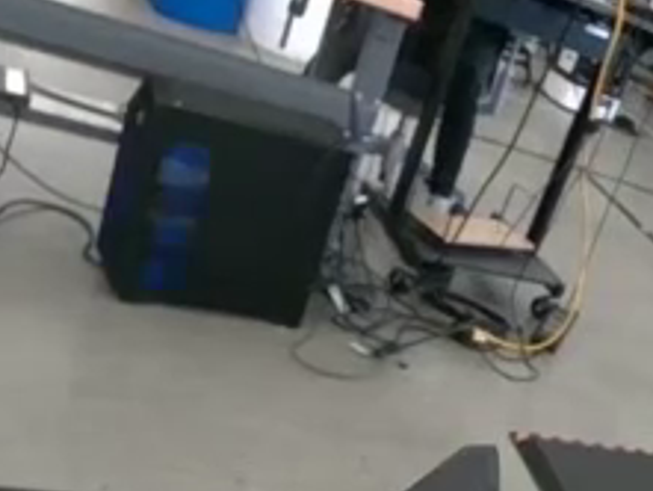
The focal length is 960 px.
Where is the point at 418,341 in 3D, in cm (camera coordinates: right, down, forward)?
(24.6, 25.3, 253.8)

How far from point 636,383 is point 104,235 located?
4.887 ft

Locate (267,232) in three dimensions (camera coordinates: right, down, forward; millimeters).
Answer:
(-125, -27, 2344)

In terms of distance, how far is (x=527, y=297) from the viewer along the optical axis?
113.59 inches

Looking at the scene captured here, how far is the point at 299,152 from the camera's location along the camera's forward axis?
2.28 metres

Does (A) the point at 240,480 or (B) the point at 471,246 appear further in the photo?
(B) the point at 471,246

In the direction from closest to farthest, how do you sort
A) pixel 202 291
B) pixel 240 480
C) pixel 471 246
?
pixel 240 480 → pixel 202 291 → pixel 471 246

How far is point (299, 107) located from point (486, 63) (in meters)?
0.60

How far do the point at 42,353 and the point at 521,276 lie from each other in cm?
134.2

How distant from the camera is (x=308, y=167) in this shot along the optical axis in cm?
229.9

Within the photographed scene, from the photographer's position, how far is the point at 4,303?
7.123 feet

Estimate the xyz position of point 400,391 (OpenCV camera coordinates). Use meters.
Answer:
(0.178, 0.346, 2.269)

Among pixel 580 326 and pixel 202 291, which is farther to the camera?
pixel 580 326

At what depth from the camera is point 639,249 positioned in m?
3.83

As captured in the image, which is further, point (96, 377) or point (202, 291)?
point (202, 291)

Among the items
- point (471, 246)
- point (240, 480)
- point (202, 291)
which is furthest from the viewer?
point (471, 246)

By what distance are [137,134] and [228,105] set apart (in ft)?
0.69

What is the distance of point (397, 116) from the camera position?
283.4 centimetres

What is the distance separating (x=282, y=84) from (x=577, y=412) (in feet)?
3.60

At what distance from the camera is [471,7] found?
260.3 centimetres

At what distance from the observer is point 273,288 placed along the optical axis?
2.40 meters

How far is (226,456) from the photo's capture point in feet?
6.10

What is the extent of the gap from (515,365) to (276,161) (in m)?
0.85
